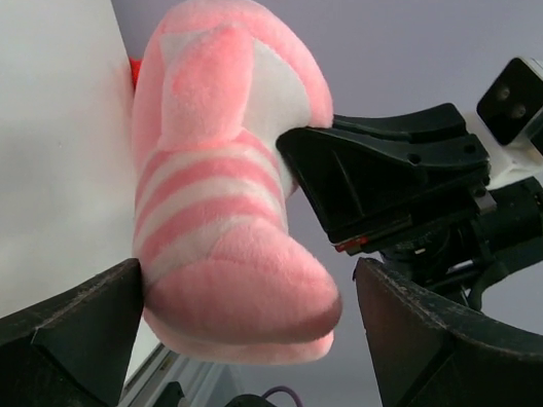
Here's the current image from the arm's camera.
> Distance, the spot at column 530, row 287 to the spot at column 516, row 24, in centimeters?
Straight line: 35.7 cm.
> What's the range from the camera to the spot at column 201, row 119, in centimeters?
14.3 cm from the camera.
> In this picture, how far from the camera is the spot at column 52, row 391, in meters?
Depth: 0.084 m.
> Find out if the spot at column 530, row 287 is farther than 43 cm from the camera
yes
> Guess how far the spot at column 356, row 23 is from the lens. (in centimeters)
Around 54.9 cm.
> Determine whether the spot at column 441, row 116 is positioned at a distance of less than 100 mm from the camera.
no
